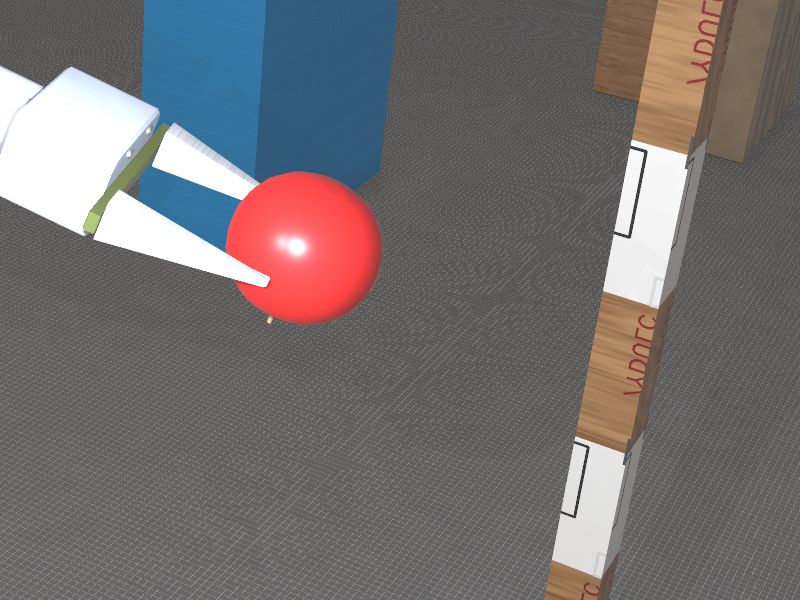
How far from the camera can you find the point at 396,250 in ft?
9.339

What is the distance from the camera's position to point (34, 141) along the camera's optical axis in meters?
0.724

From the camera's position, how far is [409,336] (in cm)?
258.2

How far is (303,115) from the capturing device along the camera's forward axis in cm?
274.2

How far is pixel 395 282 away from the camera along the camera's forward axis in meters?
2.740

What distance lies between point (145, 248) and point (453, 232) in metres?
2.222

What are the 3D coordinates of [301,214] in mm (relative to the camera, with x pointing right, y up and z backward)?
(-46, 40, -740)

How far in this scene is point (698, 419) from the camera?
2451 millimetres

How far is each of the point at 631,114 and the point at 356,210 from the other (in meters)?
2.876

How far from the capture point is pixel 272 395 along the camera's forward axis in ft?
7.822

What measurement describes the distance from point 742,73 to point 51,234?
1467mm

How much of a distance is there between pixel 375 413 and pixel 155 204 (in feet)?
2.132

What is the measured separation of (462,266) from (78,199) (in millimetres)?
2102

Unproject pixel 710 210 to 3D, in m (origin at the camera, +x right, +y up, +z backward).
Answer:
(0.618, 0.178, -3.143)

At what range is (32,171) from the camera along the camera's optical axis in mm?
731

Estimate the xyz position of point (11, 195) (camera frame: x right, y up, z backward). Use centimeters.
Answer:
(-18.2, 4.9, -73.8)

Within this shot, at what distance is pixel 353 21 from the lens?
9.222 feet

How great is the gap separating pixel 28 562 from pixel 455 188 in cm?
137.5
